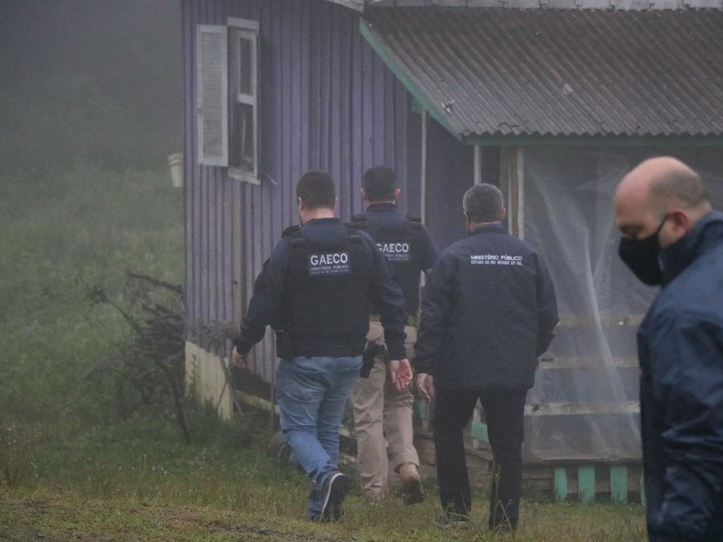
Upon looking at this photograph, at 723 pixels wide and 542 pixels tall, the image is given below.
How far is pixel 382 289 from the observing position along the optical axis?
14.4 metres

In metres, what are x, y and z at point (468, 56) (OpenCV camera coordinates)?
(0.72, -1.45, 17.78)

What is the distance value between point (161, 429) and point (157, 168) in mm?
34774

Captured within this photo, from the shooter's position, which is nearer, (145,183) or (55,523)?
(55,523)

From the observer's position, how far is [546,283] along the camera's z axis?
45.4 feet

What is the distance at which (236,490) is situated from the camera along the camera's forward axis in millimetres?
15220

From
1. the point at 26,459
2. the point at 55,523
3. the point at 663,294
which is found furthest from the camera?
the point at 26,459

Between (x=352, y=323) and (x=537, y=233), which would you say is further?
(x=537, y=233)

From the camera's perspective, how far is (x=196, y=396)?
26.2 meters

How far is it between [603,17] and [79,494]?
263 inches

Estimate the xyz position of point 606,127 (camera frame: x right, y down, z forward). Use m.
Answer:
(1.54, -0.90, 16.61)

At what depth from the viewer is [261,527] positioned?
1269cm

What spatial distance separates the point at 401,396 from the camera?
16.2 m

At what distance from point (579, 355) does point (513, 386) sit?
433cm

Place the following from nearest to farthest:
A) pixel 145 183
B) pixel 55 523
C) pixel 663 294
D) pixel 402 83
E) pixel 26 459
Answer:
pixel 663 294 → pixel 55 523 → pixel 26 459 → pixel 402 83 → pixel 145 183

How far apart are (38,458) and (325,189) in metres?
6.94

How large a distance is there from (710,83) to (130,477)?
479 centimetres

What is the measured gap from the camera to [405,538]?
12.8m

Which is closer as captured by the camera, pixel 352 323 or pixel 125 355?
pixel 352 323

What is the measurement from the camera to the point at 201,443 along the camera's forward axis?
73.9ft

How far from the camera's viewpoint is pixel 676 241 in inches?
280

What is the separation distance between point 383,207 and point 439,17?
3147 millimetres

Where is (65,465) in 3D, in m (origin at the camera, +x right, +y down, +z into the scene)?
(-2.20, 1.45, 19.66)
